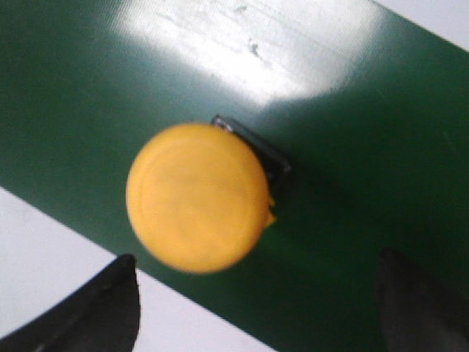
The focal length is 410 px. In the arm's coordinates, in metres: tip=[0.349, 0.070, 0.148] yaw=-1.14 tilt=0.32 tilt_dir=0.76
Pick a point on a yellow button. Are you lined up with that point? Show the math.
Yellow button: pixel (198, 194)
Spot straight below the gripper: (279, 235)
Error right in the image: about -0.016 m
Error up in the image: about 0.027 m
Image right, in the arm's axes = (cos(yaw), sin(yaw)) = (cos(-1.14), sin(-1.14)) = (0.418, -0.909)
Image up, in the arm's axes = (-sin(yaw), cos(yaw)) = (0.909, 0.418)
Move = error right * image right + error up * image up = -0.016 * (0.418, -0.909) + 0.027 * (0.909, 0.418) = (0.018, 0.026) m
Goal = tip + move = (0.349, 0.070) + (0.018, 0.026) = (0.367, 0.096) m
Length of the move = sqrt(0.018^2 + 0.026^2) = 0.032 m
Lined up (within 0.02 m)? 0.032 >= 0.02, so no
